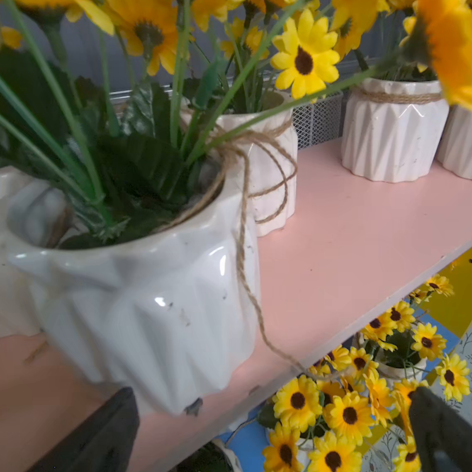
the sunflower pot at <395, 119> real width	8.4cm
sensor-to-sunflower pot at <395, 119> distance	23.3cm
